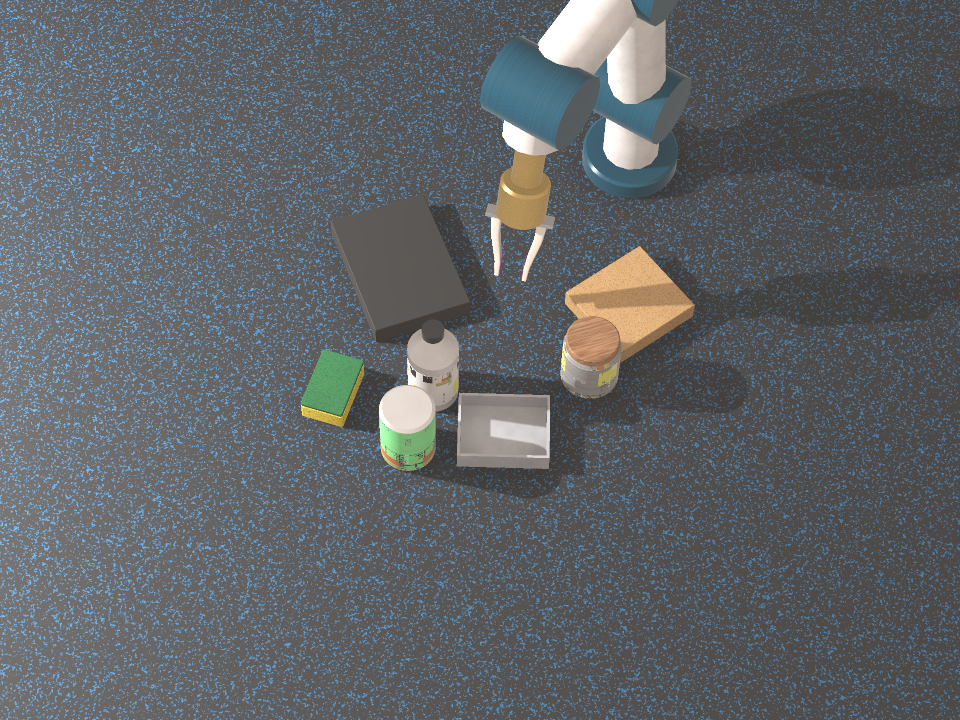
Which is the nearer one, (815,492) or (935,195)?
(815,492)

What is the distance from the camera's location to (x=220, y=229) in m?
3.272

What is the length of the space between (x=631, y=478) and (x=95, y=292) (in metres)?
0.799

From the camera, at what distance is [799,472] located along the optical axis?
121.28 inches

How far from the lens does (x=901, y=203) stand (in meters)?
3.312

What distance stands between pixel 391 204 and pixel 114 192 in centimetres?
40.5

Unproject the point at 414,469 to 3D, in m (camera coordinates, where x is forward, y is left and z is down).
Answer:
(3.067, 0.088, 0.147)

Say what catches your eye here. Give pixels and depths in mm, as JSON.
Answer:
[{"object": "box", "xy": [400, 267], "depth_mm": 3204}, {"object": "bottle", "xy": [434, 363], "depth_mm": 3023}]

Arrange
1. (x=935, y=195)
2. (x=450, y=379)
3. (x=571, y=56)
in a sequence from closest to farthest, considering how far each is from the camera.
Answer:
(x=571, y=56) → (x=450, y=379) → (x=935, y=195)

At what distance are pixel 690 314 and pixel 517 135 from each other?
17.23 inches

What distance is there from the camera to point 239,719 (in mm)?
2885

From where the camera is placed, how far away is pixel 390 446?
119.13 inches

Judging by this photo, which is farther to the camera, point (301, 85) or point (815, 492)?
point (301, 85)

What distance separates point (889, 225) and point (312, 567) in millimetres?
979

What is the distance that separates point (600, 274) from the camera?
3.204 m

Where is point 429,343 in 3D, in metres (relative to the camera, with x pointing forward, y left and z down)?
(3.011, 0.067, -0.022)

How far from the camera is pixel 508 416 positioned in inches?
122.66

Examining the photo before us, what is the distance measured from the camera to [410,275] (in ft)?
10.491
